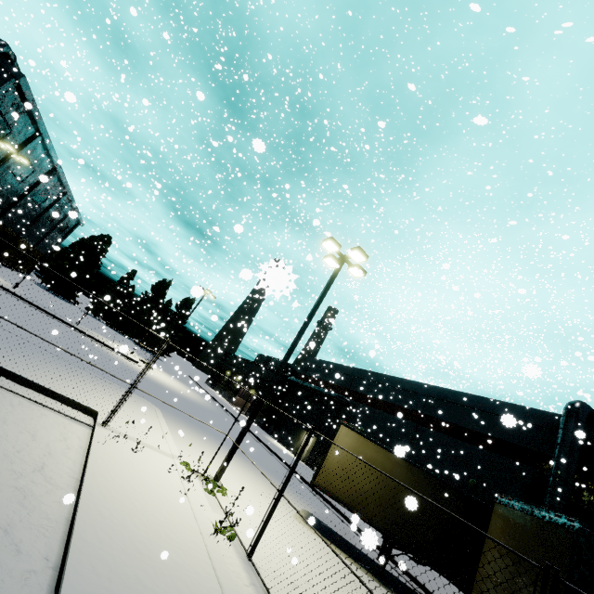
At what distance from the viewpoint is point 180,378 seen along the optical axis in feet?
137

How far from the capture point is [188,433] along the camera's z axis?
14719mm

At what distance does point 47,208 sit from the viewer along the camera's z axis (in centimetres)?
5062

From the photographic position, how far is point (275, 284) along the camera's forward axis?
128 centimetres

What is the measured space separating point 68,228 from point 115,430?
3018 inches

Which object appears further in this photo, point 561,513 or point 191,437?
point 191,437

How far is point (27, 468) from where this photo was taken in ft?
17.1

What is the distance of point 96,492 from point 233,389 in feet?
161

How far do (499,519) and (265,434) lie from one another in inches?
1169

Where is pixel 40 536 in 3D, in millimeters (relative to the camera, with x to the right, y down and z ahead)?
(-3493, 3266, 4043)

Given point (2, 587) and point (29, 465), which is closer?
point (2, 587)

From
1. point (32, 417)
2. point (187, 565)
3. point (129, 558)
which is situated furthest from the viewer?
point (32, 417)

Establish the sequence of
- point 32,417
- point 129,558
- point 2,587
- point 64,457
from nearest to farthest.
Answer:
point 2,587 → point 129,558 → point 64,457 → point 32,417

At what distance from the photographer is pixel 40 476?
5207 millimetres

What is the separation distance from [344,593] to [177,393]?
68.8 feet

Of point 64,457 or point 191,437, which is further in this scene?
point 191,437

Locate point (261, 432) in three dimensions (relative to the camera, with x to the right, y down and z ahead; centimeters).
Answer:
(-386, 1469, 3209)

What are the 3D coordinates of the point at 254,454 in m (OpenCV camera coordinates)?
(-2.81, 10.49, 19.80)

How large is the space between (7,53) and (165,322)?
3916cm

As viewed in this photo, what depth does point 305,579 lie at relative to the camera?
727 centimetres

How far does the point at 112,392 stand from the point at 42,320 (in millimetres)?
13355

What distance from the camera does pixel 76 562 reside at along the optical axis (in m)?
3.78

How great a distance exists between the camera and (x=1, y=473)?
4742 mm
